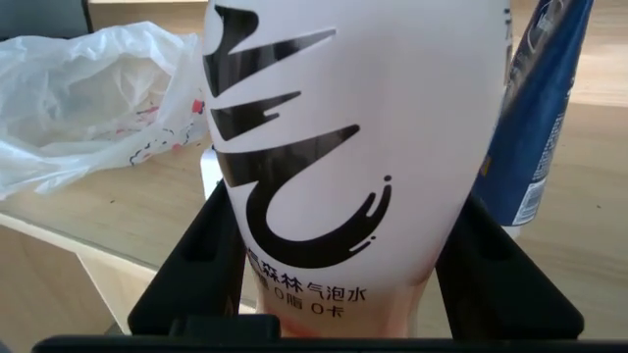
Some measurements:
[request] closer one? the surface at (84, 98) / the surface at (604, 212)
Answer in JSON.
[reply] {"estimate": "surface at (604, 212)"}
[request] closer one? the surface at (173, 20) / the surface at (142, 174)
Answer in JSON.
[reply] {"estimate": "surface at (142, 174)"}
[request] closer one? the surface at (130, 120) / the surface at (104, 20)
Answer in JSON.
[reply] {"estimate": "surface at (130, 120)"}
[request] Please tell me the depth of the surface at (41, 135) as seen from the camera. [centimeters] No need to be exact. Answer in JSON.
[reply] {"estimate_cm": 45}
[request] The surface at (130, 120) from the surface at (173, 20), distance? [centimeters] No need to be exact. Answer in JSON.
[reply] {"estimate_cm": 36}
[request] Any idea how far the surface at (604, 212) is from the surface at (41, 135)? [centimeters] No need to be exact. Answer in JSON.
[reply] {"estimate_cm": 68}
